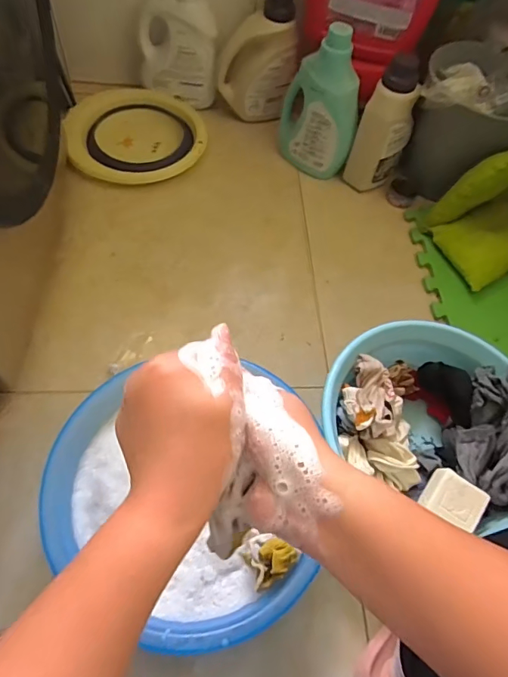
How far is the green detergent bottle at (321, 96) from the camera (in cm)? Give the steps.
Opposite edges: (342, 21), (307, 175)
Actual span ≈ 33.2 cm
Span in pixels = √((342 − 307)² + (175 − 21)²) = 158 px
Focal length ≈ 460 px
Depth = focal length × actual span ÷ span in pixels = 460 × 33.2 ÷ 158 = 96.7 cm
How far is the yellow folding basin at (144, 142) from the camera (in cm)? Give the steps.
Opposite edges: (65, 136), (207, 136)
Actual span ≈ 32.5 cm
Span in pixels = 207 − 65 = 142 px
Depth = focal length × actual span ÷ span in pixels = 460 × 32.5 ÷ 142 = 105.3 cm
